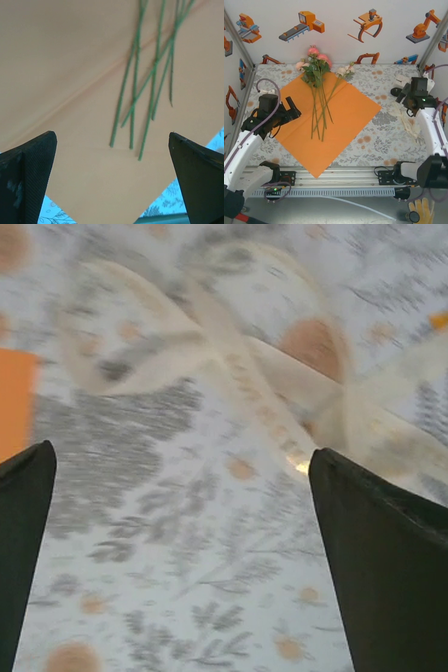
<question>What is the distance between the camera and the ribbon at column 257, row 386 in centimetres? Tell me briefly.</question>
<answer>I'd estimate 31.1 centimeters.</answer>
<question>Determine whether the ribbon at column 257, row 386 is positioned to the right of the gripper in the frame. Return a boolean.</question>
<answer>true</answer>
